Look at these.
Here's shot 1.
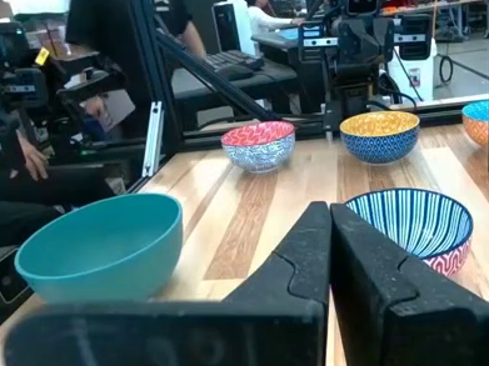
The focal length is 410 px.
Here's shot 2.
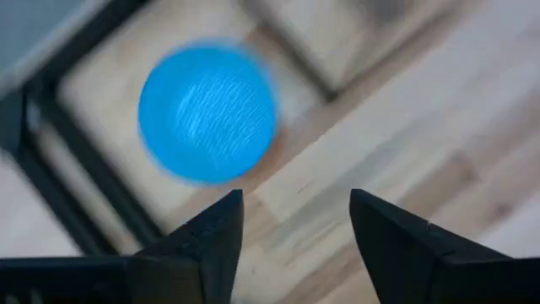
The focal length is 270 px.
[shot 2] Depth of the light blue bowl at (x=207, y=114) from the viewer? I'd say 24.8 cm.
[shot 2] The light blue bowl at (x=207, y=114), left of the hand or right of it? Confirmed: left.
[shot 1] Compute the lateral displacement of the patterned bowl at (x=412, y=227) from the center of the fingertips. Roughly 10.6 cm to the right.
